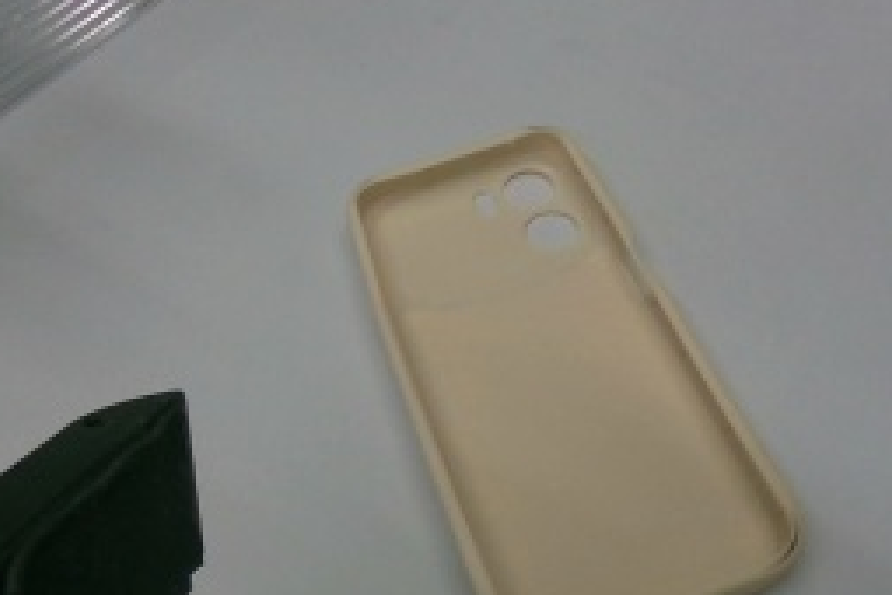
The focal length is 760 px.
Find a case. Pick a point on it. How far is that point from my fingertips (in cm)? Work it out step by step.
Where the fingertips would meet: at (545, 414), depth ~ 11.2 cm
Case: at (568, 386), depth ~ 22.1 cm
Ahead = object depth - fingertip depth = 22.1 - 11.2 = 10.9 cm
Right of the fingertips ~ 1.5 cm
Down from the fingertips ~ -0.2 cm
Total distance = sqrt(ahead**2 + right**2 + down**2) = sqrt(10.9**2 + 1.5**2 + (-0.2)**2) = 11.0 cm
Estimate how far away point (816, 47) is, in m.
0.288
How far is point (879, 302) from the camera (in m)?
0.226
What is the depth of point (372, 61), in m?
0.311
